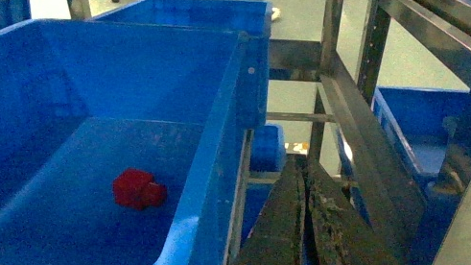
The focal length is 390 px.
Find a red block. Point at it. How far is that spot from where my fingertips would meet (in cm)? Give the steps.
Where the fingertips would meet: pixel (300, 169), depth ≈ 10.1 cm
Red block: pixel (136, 190), depth ≈ 43.9 cm
Ahead = object depth - fingertip depth = 43.9 - 10.1 = 33.8 cm
Right of the fingertips ≈ -15.7 cm
Down from the fingertips ≈ 10.1 cm
Distance = √(ahead² + right² + down²) = √(33.8² + (-15.7)² + 10.1²) = 38.6 cm
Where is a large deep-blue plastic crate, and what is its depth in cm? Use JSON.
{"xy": [63, 104], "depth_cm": 61.7}
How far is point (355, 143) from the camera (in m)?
0.673
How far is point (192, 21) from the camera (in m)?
1.017
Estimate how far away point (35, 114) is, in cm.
57.3
